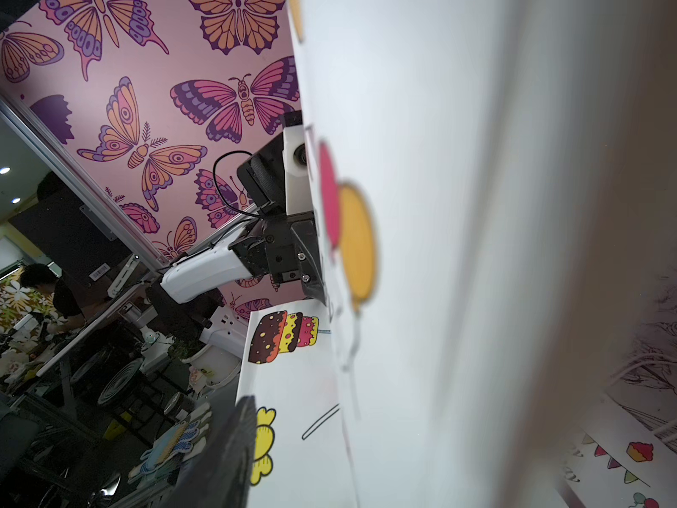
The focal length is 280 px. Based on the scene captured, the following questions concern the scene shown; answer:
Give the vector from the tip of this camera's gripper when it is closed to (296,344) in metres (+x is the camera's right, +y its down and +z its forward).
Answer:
(-0.032, 0.024, 0.151)

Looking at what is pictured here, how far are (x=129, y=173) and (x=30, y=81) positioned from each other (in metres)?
0.233

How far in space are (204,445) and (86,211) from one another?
0.669 metres

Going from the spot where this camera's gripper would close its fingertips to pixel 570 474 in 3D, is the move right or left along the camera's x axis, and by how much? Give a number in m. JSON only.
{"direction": "right", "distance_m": 0.302}

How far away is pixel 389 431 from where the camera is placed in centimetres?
13.0

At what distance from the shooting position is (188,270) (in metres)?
0.411

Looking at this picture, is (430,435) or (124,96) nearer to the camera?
(430,435)

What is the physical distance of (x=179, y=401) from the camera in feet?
2.834

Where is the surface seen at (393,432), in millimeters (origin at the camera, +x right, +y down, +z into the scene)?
(24, 72, 127)

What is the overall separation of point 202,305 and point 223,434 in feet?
1.539

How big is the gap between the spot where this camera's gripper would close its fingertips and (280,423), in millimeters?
128

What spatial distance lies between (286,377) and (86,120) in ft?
2.415

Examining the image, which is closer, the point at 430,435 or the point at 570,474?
the point at 430,435

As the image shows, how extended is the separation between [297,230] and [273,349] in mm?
104

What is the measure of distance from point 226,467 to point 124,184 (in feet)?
2.612

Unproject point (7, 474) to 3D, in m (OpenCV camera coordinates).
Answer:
(-2.049, 1.271, 1.659)

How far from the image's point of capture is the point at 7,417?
1732 millimetres

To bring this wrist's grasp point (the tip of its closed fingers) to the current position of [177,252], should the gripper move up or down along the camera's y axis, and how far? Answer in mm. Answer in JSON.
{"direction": "up", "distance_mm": 53}

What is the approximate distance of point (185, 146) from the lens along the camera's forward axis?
0.655 meters

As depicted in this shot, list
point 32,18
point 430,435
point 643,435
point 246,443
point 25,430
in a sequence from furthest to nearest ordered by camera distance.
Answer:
point 25,430 → point 32,18 → point 643,435 → point 430,435 → point 246,443

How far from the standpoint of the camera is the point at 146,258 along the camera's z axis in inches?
28.25

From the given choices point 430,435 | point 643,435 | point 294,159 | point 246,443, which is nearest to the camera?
point 246,443

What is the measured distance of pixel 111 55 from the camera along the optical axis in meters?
0.566

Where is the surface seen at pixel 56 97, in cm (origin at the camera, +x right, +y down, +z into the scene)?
(-60.7, -31.3, 57.1)

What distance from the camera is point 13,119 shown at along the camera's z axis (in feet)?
1.811

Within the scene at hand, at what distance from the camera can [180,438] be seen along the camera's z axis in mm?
770

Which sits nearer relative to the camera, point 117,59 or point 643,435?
point 643,435
